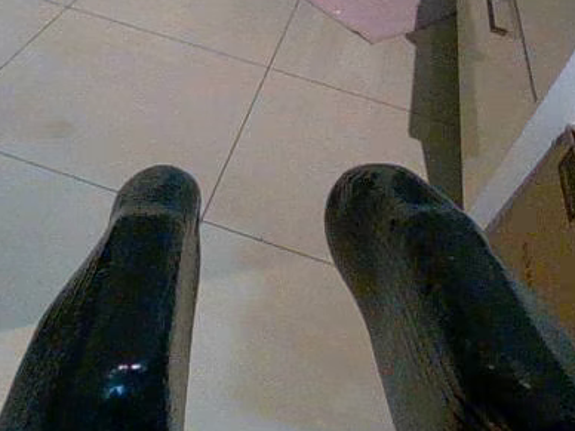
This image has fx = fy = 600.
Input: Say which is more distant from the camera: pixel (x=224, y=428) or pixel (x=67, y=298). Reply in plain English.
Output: Of the pair pixel (x=224, y=428) and pixel (x=67, y=298), the one farther out is pixel (x=224, y=428).
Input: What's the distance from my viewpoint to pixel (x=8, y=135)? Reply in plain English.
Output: Relative to the camera, pixel (x=8, y=135) sits at a depth of 1049 millimetres.
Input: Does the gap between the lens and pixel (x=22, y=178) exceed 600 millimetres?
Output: Yes
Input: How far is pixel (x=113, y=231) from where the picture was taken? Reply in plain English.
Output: From the viewpoint of this photo, pixel (x=113, y=231) is 72 millimetres away.
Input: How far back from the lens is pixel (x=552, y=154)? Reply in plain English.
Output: Measured from the camera, pixel (x=552, y=154) is 902 millimetres away.
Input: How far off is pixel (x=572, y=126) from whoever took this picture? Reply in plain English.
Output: The camera is separated from pixel (x=572, y=126) by 880 millimetres.
